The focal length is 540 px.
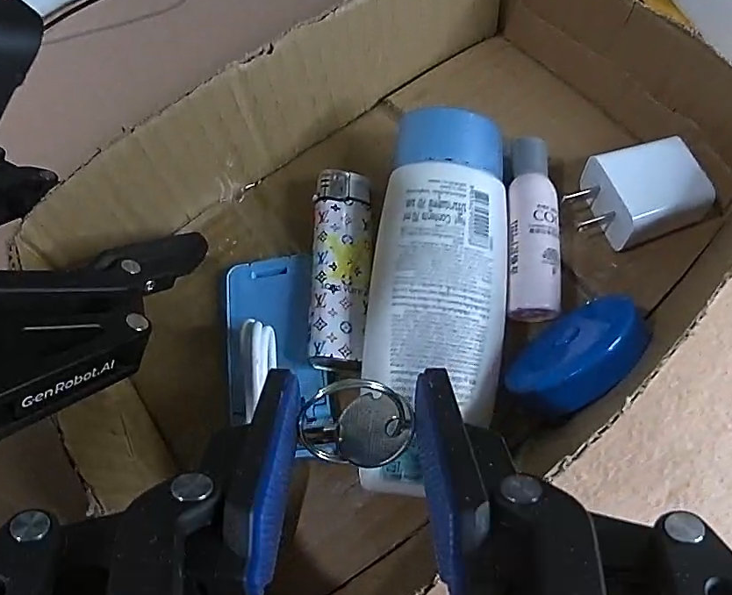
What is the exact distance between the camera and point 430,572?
0.392 ft

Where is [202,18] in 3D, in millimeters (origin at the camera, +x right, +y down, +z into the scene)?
(-102, -171, 293)

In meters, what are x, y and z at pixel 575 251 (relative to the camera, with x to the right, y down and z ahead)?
(0.083, -0.017, 0.203)

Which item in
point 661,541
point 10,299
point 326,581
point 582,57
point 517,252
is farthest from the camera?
point 582,57

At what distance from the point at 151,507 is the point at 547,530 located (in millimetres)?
59

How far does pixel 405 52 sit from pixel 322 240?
10.3 cm

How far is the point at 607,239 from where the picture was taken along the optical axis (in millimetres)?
201

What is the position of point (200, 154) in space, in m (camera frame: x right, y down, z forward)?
(-0.066, -0.056, 0.203)

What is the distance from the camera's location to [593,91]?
0.754 feet

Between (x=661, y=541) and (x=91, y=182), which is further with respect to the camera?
(x=91, y=182)

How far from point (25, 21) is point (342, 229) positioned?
0.139 metres

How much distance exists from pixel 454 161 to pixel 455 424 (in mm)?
118

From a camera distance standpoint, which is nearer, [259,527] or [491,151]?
[259,527]

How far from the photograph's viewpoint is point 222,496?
8.1 centimetres

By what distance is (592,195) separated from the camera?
0.201 m

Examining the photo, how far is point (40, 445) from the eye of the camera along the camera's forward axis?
0.650ft

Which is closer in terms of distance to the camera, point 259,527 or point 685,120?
point 259,527

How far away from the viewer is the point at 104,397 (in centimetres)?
17.2

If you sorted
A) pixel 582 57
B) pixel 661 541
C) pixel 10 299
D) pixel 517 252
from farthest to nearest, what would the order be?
pixel 582 57 > pixel 517 252 > pixel 10 299 > pixel 661 541

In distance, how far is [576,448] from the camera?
0.402 ft

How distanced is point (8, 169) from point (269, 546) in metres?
0.177

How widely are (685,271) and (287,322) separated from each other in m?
0.160

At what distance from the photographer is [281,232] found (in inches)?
8.69
